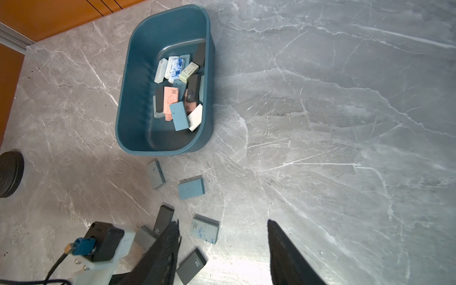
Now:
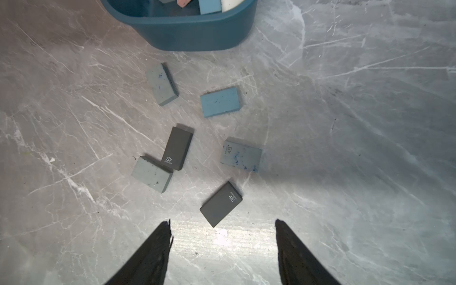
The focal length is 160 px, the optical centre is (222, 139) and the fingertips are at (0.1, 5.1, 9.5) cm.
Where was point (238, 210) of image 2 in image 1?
[203, 272]
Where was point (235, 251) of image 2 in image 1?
out of view
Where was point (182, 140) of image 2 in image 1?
[166, 217]
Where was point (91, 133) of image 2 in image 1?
[112, 207]
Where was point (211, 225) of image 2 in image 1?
[183, 283]
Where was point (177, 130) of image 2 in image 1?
[163, 208]
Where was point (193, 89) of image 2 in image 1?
[175, 177]
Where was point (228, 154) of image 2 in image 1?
[195, 228]
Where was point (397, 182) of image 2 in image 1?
[321, 258]
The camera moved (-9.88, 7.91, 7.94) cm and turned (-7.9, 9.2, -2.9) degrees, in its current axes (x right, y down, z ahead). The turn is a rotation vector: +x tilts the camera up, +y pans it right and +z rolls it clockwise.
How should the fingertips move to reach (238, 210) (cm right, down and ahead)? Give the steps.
Match in image 1: (203, 272)
Lens distortion: small
With the camera's turn undone = (203, 272) rotated by (7.9, -9.2, 2.9) degrees = (174, 240)
Shift in x = 174 - 238 = -64 px
Pixels from centre = 174 - 222 = -48 px
Depth = (focal length * move right - pixels from centre * move ahead) / shift = (160 * (-9.88) - (-48) * 7.94) / (-64) = (-1580.8 - (-381.12)) / (-64) = -1199.68 / (-64) = 18.7 cm
Right of the camera ≈ 1.8 cm
Down from the camera ≈ 7.8 cm
From the fingertips = (right, down, depth) - fingertips = (1.8, 7.8, 18.7) - (0.1, 5.1, 9.5) = (1.7, 2.7, 9.2) cm
Between the fingers? no
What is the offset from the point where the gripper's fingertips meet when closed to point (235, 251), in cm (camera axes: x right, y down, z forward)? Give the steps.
Match in image 1: out of view, so can't triangulate
Depth ≈ 18.4 cm
Right of the camera ≈ 1.5 cm
Down from the camera ≈ 12.1 cm
From the fingertips = (right, down, depth) - fingertips = (1.5, 12.1, 18.4) - (0.1, 5.1, 9.5) = (1.4, 7.0, 8.9) cm
Between the fingers? no
